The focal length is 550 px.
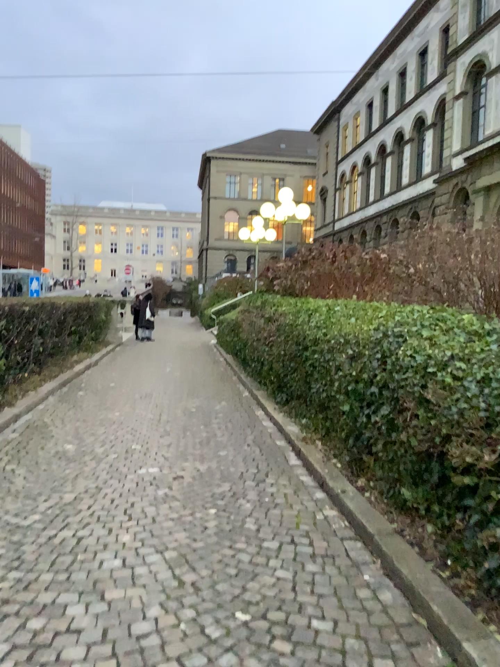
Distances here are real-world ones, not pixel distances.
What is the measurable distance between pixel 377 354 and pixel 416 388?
2.91 ft

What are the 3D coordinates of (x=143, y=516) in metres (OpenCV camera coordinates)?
(-0.69, 1.23, 3.57)

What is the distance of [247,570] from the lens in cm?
288

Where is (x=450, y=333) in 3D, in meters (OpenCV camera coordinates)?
(1.38, 0.05, 3.77)

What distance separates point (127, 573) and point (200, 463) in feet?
6.05

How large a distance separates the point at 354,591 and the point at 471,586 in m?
0.55

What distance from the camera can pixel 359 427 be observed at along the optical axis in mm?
4301

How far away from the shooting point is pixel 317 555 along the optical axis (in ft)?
10.1

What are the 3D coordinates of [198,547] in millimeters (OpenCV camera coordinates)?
(-290, 1255, 3131)

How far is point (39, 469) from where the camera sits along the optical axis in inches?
181

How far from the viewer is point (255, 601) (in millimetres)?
2594

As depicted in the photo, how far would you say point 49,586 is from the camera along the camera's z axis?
2.69 meters

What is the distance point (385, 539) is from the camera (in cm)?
316

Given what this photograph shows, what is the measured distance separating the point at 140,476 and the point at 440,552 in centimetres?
236

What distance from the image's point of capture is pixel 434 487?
122 inches

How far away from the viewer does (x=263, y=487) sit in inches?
163

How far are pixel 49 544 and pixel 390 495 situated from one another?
2.10m
